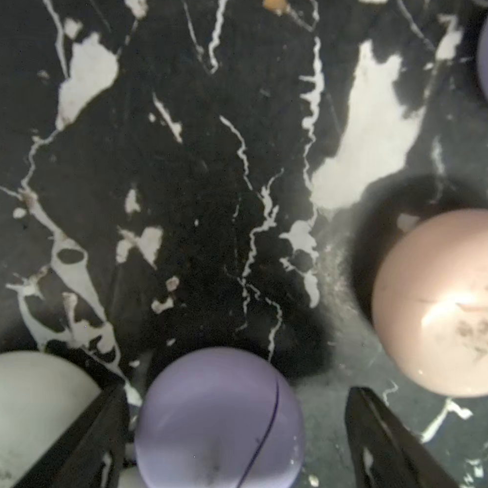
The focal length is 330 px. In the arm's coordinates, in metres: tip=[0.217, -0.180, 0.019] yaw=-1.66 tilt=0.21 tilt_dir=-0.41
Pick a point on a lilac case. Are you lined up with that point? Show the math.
Lilac case: at (220, 434)
Spot straight below the gripper: (240, 406)
Gap right in the picture ≈ -0.006 m
Gap up in the picture ≈ -0.002 m
Picture right, in the arm's axes = (cos(yaw), sin(yaw)) = (cos(-1.66), sin(-1.66)) = (-0.089, -0.996)
Picture up, in the arm's axes = (-sin(yaw), cos(yaw)) = (0.996, -0.089)
Move = gap right · picture right + gap up · picture up = -0.006 · (-0.089, -0.996) + (-0.002) · (0.996, -0.089) = (-0.001, 0.006) m
New position = tip + move = (0.217, -0.180) + (-0.001, 0.006) = (0.216, -0.174) m
Length of the move = √((-0.001)² + 0.006²) = 0.006 m
Lined up (within 0.02 m)? 0.006 < 0.02, so yes
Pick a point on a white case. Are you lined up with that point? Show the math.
White case: at (3, 426)
Spot straight below the gripper: (240, 406)
Gap right in the picture ≈ -0.061 m
Gap up in the picture ≈ 0.003 m
Picture right, in the arm's axes = (cos(yaw), sin(yaw)) = (cos(-1.66), sin(-1.66)) = (-0.089, -0.996)
Picture up, in the arm's axes = (-sin(yaw), cos(yaw)) = (0.996, -0.089)
Move = gap right · picture right + gap up · picture up = -0.061 · (-0.089, -0.996) + 0.003 · (0.996, -0.089) = (0.008, 0.060) m
New position = tip + move = (0.217, -0.180) + (0.008, 0.060) = (0.225, -0.120) m
Length of the move = √(0.008² + 0.060²) = 0.061 m
Lined up (within 0.02 m)? 0.061 ≥ 0.02, so no
